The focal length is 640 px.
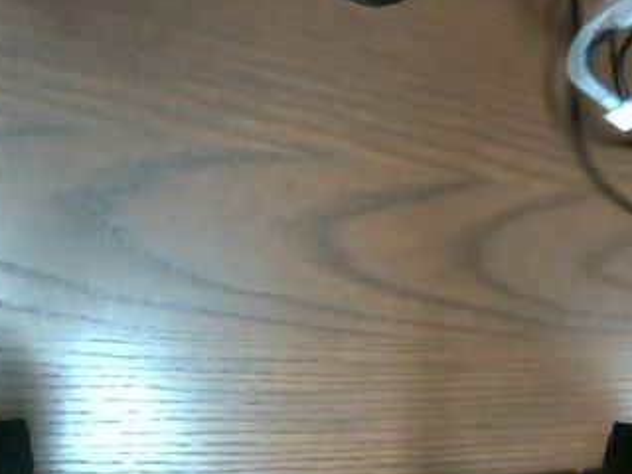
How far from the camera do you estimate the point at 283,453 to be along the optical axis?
364 mm

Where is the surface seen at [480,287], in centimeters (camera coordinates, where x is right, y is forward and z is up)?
(9.8, 38.1, -3.0)

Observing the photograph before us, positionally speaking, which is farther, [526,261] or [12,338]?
[526,261]

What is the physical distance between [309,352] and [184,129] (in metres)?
0.138

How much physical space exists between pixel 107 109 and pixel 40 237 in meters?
0.064

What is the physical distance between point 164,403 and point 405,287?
0.470ft

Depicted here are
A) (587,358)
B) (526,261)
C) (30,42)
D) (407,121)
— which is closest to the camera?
(30,42)

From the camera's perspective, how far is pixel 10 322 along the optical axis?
29.0cm

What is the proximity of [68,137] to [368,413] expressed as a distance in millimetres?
225

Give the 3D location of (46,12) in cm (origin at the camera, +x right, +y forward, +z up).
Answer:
(-11.0, 25.9, 9.1)

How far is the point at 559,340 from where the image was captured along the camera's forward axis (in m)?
0.418

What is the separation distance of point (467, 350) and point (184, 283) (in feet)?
0.591

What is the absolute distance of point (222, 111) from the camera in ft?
0.972

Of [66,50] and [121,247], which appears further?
[121,247]

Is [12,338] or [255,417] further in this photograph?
[255,417]

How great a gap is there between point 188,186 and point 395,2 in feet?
0.441

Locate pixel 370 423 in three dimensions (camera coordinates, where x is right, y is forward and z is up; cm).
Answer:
(3.2, 38.0, -11.0)

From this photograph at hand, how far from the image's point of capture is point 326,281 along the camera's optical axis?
34.2cm

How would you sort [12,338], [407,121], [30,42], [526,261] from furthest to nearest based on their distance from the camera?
[526,261] → [407,121] → [12,338] → [30,42]

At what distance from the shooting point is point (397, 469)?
398mm

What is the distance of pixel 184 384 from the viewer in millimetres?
329

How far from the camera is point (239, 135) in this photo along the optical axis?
303 mm

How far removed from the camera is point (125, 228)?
0.972 ft
